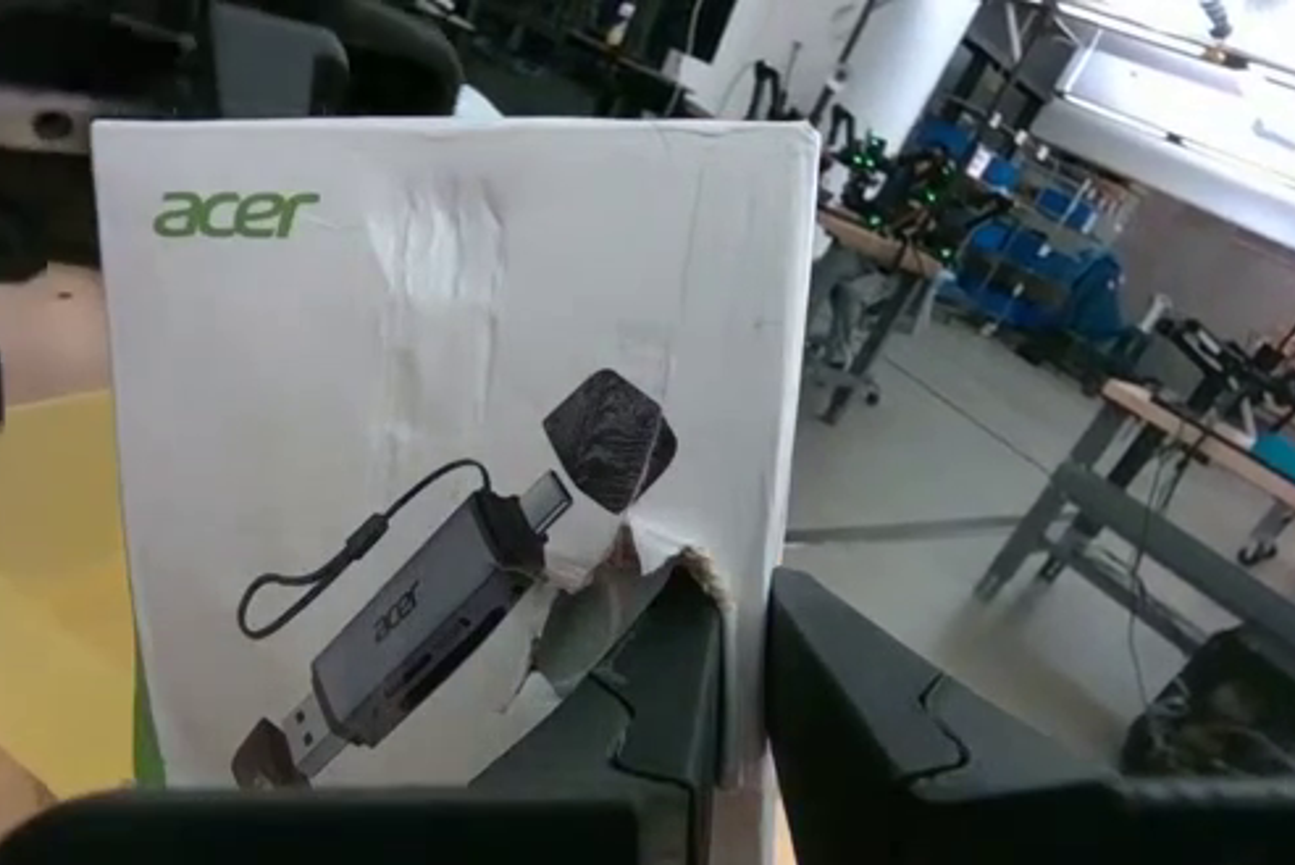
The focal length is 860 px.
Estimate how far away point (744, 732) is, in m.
0.097
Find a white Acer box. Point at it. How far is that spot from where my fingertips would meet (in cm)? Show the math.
Where the fingertips would meet: at (755, 613), depth ≈ 10.9 cm
White Acer box: at (487, 303), depth ≈ 9.6 cm
Ahead = object depth - fingertip depth = 9.6 - 10.9 = -1.3 cm
Right of the fingertips ≈ -3.1 cm
Down from the fingertips ≈ -3.7 cm
Total distance = √(ahead² + right² + down²) = √((-1.3)² + (-3.1)² + (-3.7)²) = 5.0 cm
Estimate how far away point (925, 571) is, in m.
2.811
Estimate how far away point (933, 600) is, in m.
2.663
